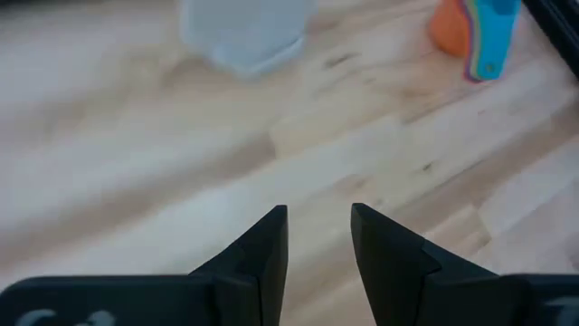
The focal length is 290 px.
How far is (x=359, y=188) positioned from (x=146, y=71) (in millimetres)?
252

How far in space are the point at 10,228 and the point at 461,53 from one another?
51.0 centimetres

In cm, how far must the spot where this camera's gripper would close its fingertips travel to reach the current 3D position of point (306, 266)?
18.0

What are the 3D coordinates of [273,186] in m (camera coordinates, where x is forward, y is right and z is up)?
(0.292, -0.018, -0.019)

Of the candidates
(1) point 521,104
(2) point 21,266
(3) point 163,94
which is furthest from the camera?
(1) point 521,104

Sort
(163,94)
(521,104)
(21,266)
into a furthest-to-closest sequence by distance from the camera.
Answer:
(521,104) → (163,94) → (21,266)

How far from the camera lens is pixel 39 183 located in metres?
0.249

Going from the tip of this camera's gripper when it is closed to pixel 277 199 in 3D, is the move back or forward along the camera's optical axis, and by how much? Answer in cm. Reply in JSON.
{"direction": "forward", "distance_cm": 17.8}

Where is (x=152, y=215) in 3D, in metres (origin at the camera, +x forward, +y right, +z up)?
(0.259, -0.124, -0.043)

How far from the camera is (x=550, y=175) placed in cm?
36.5

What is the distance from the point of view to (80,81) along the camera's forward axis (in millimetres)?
281

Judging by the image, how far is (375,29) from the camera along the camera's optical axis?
1.247 feet

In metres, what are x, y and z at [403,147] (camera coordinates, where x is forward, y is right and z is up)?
(0.335, 0.127, 0.022)

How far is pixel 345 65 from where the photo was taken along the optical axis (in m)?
0.353

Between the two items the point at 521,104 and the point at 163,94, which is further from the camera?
the point at 521,104

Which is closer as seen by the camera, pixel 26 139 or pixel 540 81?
pixel 26 139

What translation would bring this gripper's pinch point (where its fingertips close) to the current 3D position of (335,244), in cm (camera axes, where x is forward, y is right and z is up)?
(17.7, 3.2, -5.8)

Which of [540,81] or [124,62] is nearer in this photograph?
[124,62]

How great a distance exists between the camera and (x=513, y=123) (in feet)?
1.239

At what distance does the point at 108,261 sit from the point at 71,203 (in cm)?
6.0

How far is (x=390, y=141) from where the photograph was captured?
1.096ft

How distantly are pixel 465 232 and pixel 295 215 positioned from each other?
0.628 ft

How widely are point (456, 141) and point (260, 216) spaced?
0.253 m

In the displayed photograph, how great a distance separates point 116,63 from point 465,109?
408 mm

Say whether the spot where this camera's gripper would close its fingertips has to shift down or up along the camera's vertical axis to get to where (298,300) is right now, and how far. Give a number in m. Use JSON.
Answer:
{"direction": "down", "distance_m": 0.101}

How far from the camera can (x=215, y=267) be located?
0.062 m

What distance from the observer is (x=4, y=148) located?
0.251 m
